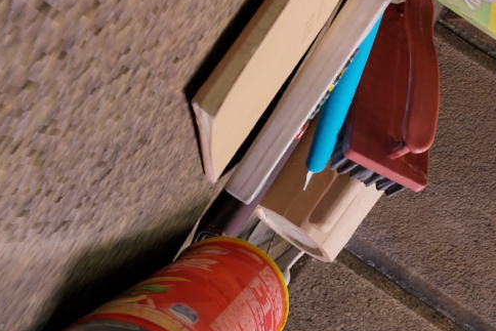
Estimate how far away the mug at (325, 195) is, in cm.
72.0
